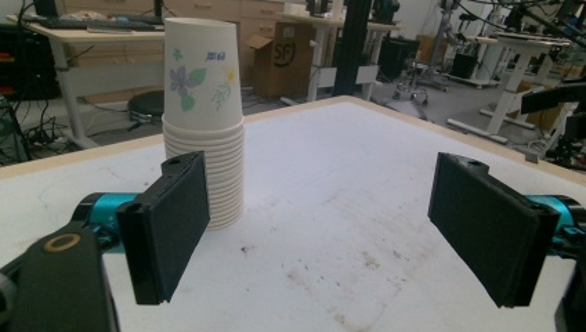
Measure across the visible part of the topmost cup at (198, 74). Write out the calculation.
Physical size ~ 5.6 cm
Edge pixels: (165, 74), (238, 74)
Apparent size = 238 - 165 = 73 px
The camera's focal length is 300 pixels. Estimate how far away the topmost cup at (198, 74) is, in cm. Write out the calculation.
Distance = focal length * physical size / apparent size = 300 * 5.6 / 73 = 23.0 cm
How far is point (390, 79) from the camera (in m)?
4.107
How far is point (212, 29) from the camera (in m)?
0.214
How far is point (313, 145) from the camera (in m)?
0.485
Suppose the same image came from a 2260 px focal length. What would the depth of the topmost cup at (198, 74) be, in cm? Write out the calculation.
Distance = focal length * physical size / apparent size = 2260 * 5.6 / 73 = 173.4 cm
